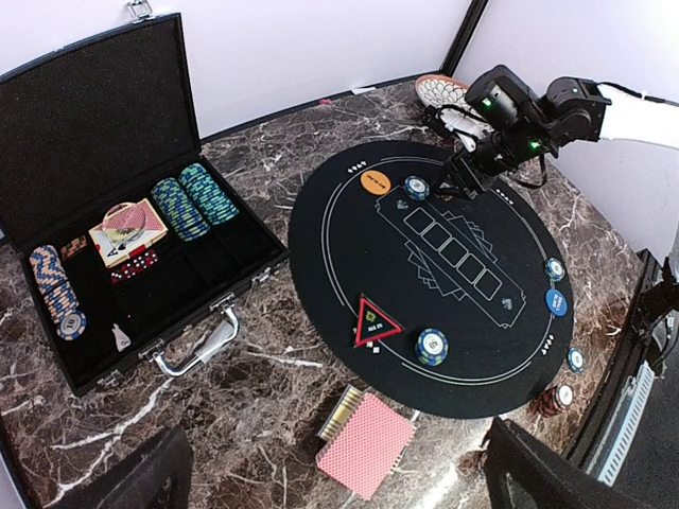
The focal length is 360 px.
the black case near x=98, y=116 L-R distance from jaws: 27.8cm left
the marble left/right from fingers: 8.7cm left
the marble along-axis offset from the jaw tips: 19.5cm
gripper-frame up/down to the black case: 9.7cm up
